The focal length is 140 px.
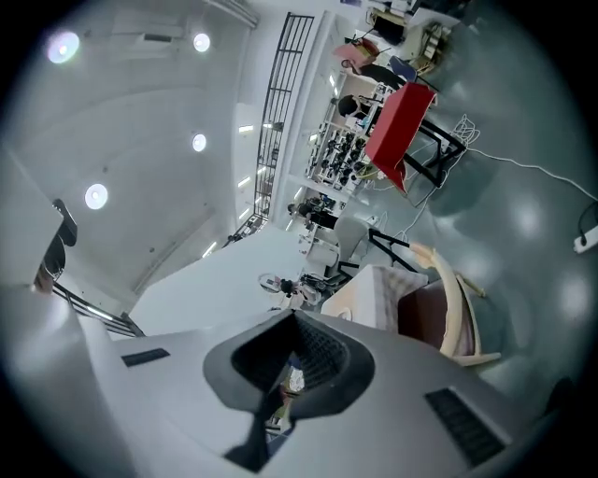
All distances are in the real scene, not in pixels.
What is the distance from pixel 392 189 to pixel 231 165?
592.3 cm

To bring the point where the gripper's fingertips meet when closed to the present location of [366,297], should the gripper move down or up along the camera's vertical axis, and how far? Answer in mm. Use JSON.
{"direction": "down", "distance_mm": 190}

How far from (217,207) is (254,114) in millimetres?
4333

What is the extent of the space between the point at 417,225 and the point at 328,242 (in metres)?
2.839

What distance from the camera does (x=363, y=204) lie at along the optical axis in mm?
3027

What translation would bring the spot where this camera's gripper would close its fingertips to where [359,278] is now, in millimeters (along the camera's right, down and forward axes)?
(349, 140, 595)

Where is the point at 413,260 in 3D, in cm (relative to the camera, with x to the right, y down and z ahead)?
(107.0, 16.6, 105.0)

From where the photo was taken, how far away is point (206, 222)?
5.866 meters

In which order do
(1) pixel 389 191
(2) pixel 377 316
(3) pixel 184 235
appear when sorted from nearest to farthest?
(2) pixel 377 316, (1) pixel 389 191, (3) pixel 184 235

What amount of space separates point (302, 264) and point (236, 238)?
3402 mm

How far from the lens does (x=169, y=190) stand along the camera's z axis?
361.1 cm

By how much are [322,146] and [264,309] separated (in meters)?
4.736

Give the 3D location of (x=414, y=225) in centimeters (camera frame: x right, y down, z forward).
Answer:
(122.8, -17.6, 119.2)

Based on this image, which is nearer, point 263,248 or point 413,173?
point 413,173

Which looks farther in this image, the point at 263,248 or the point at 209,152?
the point at 209,152

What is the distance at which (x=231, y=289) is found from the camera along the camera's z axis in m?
2.733

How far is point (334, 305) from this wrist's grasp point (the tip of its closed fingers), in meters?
0.888

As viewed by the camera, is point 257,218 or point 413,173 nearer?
point 413,173

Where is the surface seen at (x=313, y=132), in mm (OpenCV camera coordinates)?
(714, -4256, 4594)

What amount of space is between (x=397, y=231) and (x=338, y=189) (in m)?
3.759

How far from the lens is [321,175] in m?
4.689

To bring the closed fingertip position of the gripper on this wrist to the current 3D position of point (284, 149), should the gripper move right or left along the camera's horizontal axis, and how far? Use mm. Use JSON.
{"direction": "left", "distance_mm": 326}

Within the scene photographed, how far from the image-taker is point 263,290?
2909 mm

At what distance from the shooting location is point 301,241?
409.1cm

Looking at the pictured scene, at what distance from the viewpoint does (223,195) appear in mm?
6030

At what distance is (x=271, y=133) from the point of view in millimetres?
3982

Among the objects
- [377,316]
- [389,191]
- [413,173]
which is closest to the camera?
[377,316]
